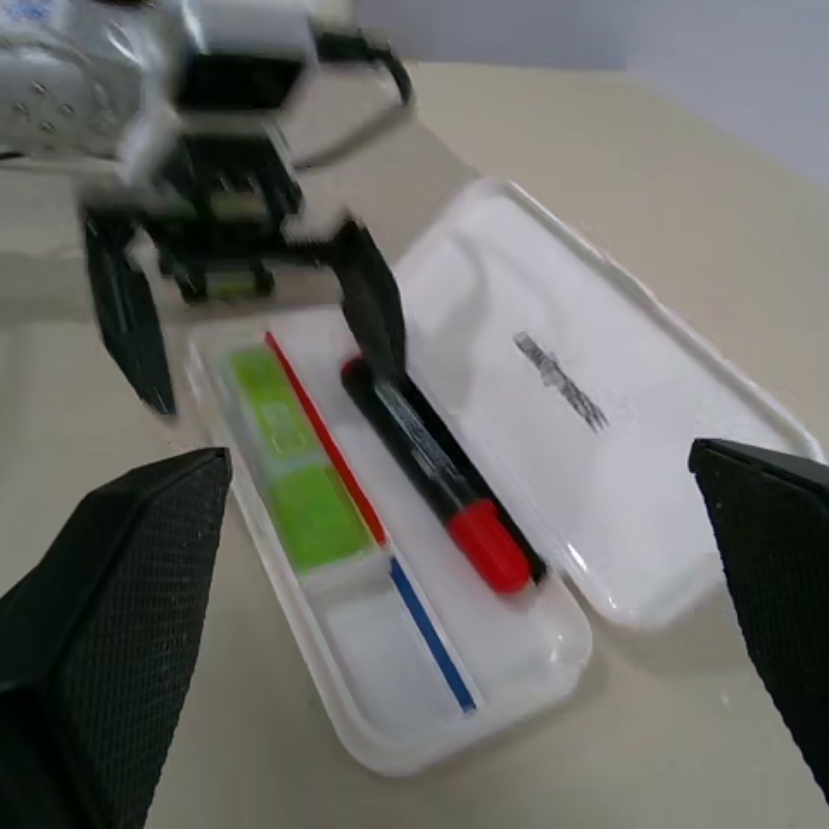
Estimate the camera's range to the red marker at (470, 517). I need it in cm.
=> 24.5 centimeters from the camera.
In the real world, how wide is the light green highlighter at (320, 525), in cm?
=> Around 2.8 centimeters, I'd say.
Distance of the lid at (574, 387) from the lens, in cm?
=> Looks like 27.1 centimeters.
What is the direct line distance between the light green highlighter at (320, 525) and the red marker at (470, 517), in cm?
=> It comes to 5.4 centimeters.
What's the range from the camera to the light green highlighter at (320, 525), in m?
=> 0.238 meters.
